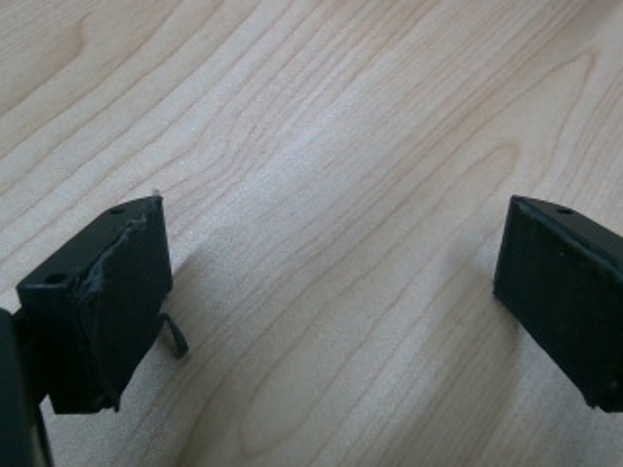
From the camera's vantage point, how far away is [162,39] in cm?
13.3

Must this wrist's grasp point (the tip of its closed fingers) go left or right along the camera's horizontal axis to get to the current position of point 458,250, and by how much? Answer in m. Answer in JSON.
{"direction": "right", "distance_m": 0.029}

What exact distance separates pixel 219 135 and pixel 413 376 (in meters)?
0.080

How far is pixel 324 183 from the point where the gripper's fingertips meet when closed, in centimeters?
1.6

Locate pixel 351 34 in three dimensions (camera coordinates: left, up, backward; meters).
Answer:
(-0.013, 0.064, -0.136)

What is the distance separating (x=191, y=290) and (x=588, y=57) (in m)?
0.139

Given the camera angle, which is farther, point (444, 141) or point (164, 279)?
point (444, 141)

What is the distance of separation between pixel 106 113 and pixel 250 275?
6.6cm

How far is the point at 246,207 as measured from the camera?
10.9cm

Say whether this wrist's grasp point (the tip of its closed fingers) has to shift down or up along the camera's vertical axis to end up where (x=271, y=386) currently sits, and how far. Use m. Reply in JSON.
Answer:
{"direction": "down", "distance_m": 0.031}

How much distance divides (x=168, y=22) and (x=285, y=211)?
0.262ft

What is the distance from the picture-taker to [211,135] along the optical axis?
11.8 centimetres

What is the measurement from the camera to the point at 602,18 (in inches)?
5.56

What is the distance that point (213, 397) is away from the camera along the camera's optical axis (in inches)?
3.51

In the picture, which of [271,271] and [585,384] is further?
[271,271]

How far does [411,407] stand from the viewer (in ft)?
0.294

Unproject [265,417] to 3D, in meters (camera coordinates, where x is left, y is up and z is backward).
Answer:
(0.010, -0.039, -0.088)

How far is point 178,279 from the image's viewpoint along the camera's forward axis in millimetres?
100

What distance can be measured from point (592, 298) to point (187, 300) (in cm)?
7.9

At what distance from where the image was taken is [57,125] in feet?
0.387

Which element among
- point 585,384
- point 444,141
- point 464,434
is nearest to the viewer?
point 585,384

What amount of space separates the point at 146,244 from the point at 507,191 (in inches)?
3.55

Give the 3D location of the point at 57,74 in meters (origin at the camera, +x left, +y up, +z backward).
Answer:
(0.077, 0.048, -0.126)

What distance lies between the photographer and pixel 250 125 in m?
0.120

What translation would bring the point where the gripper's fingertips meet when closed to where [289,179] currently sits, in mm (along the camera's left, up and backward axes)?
(14, 16, -1)

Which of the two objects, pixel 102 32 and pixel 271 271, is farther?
pixel 102 32

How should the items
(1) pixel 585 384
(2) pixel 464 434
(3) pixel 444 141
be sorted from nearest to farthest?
(1) pixel 585 384 → (2) pixel 464 434 → (3) pixel 444 141
